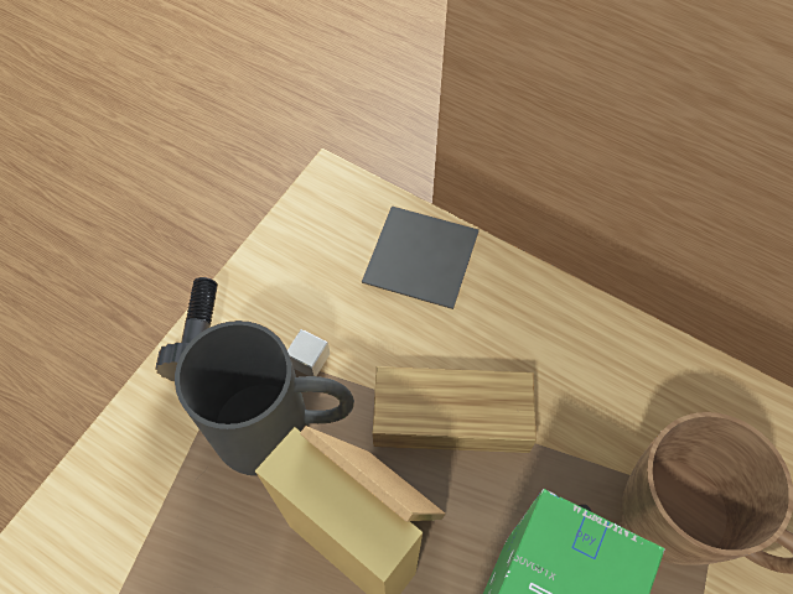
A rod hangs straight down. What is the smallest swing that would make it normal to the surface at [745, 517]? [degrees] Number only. 84
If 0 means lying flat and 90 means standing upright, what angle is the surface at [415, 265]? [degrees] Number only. 0
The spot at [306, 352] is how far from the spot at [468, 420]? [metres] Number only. 0.13
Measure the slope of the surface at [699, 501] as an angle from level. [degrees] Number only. 0
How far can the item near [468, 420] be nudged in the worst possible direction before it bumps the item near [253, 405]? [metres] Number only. 0.02
